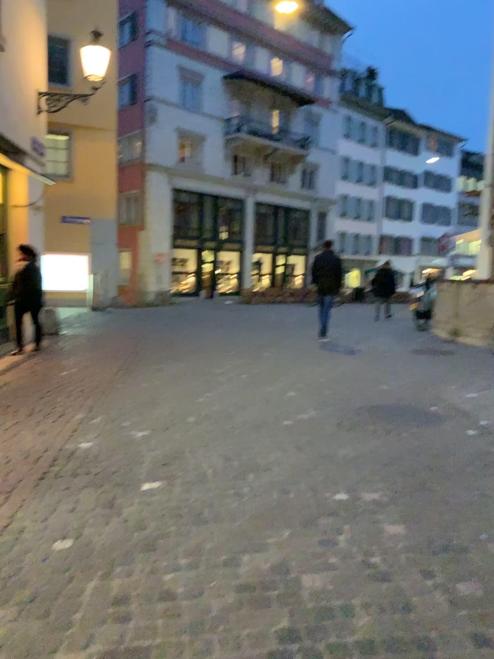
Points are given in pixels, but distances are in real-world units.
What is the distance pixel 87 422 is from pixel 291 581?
2.79 metres

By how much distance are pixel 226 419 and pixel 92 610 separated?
2.63 metres

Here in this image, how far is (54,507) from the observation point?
304cm

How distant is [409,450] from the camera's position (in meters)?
4.05

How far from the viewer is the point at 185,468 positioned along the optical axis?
3574mm

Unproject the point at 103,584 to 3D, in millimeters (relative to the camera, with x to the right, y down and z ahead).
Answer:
(-599, 1098, 2283)

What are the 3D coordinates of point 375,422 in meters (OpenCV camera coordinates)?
(1.13, 0.87, 4.73)

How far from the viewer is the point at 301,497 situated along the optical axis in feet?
10.3

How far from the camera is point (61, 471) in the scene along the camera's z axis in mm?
3561

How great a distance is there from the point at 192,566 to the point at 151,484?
39.3 inches

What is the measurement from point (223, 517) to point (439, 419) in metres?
2.81

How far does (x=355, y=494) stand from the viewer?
3191 mm

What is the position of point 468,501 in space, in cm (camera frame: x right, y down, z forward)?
(128, 104, 314)

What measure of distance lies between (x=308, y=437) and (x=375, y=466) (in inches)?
26.7

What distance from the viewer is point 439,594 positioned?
86.6 inches

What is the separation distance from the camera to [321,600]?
84.3 inches

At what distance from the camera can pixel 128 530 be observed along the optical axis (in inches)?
108
